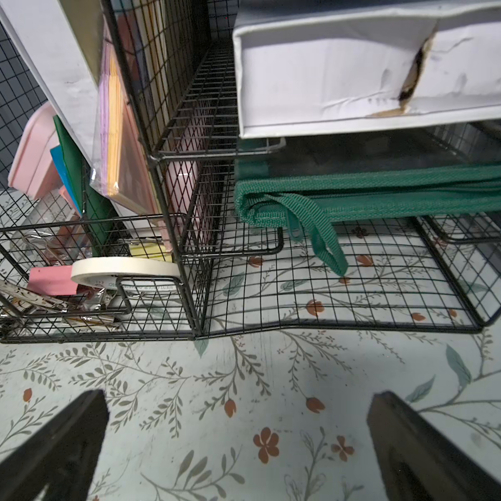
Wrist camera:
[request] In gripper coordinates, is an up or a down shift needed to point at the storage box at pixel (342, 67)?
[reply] Up
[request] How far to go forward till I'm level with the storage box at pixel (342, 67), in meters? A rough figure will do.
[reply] Approx. 0.08 m
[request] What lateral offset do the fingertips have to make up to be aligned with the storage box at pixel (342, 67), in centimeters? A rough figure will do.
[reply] Right 4 cm
